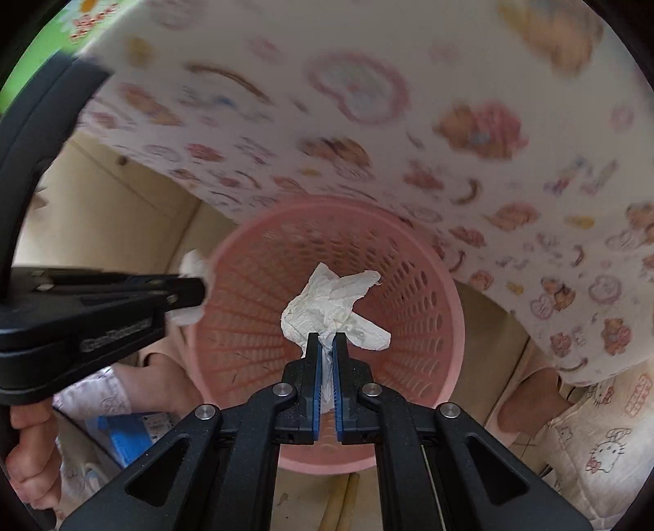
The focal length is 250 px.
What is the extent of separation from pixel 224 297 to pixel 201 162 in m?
0.139

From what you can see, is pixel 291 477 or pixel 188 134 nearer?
pixel 188 134

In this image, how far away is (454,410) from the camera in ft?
0.201

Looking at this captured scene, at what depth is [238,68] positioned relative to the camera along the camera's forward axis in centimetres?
6.3

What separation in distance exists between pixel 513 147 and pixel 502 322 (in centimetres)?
40.9

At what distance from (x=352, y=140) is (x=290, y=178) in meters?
0.087

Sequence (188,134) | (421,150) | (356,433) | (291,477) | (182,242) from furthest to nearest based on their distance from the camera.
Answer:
(182,242)
(291,477)
(188,134)
(421,150)
(356,433)

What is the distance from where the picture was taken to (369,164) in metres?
0.121

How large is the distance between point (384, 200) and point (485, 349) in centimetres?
34.6

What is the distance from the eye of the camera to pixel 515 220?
11.5 cm

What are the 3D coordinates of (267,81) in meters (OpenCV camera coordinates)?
(-0.022, -0.071, 0.070)

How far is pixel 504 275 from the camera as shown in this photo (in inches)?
7.58

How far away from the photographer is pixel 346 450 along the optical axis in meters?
0.184

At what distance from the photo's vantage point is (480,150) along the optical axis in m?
0.073

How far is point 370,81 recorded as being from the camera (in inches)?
2.39

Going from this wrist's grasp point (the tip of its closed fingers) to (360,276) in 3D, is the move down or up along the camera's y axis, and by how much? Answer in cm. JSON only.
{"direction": "up", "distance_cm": 3.6}

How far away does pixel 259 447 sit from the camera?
1.94 inches

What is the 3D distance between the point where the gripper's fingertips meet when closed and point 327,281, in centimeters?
3.4

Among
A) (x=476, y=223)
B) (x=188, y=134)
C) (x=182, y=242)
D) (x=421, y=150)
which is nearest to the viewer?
(x=421, y=150)

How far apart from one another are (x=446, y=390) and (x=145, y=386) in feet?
1.274

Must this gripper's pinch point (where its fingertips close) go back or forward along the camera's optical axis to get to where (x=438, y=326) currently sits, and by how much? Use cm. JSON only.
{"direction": "forward", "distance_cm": 7.7}

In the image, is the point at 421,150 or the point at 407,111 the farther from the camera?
the point at 421,150

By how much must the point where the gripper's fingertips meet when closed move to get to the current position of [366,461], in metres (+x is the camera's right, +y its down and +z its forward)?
(0.030, 0.113, 0.030)

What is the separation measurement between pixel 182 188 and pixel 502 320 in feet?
2.192

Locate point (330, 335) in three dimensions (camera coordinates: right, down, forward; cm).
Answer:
(0.2, 2.9, 11.9)

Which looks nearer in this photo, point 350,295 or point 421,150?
point 421,150

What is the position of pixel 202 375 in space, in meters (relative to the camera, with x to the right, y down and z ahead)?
(-0.113, 0.091, 0.195)
